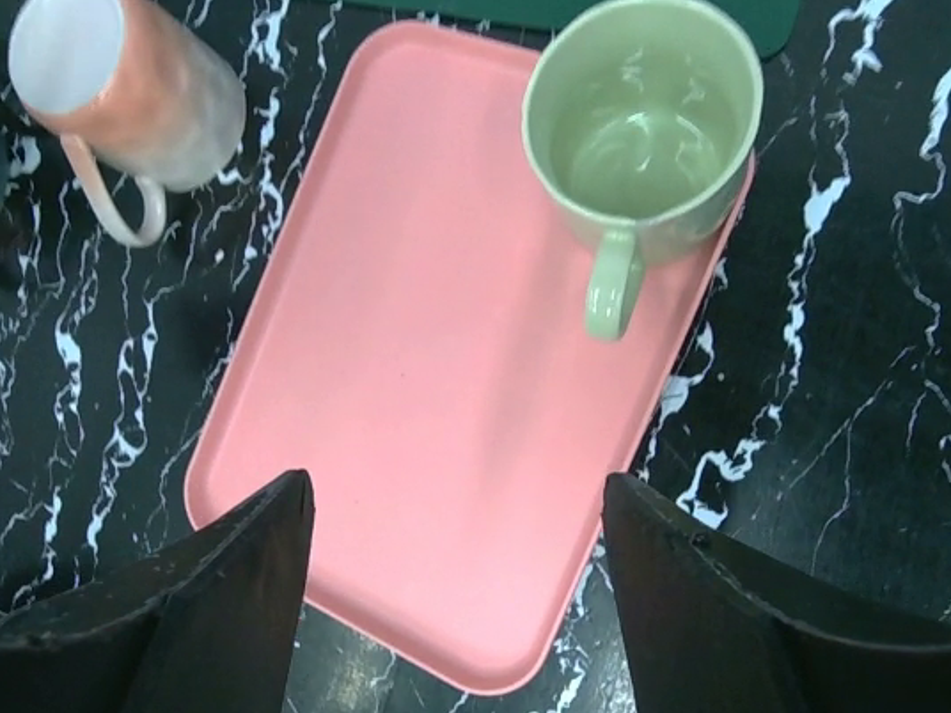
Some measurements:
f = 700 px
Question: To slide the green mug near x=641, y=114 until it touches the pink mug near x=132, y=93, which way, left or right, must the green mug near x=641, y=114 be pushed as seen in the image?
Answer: left

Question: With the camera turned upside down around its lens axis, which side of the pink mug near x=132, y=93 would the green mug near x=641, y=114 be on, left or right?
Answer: left

